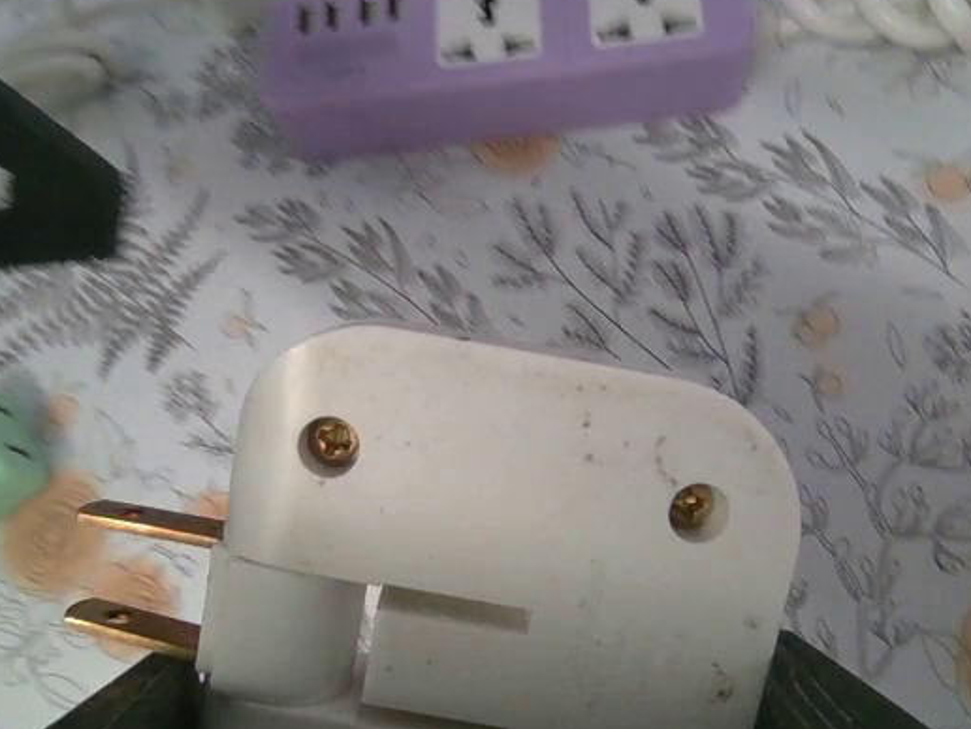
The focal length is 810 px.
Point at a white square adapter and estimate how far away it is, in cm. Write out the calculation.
Location: (557, 496)
Opposite edges: (211, 573), (772, 653)
Span in pixels = sqrt((772 - 211)**2 + (653 - 573)**2) = 567 px
Real span ~ 5.5 cm
Distance = focal length * real span / span in pixels = 810 * 5.5 / 567 = 7.9 cm
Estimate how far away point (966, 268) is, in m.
0.239
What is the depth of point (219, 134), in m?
0.305
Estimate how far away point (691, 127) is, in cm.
27.0
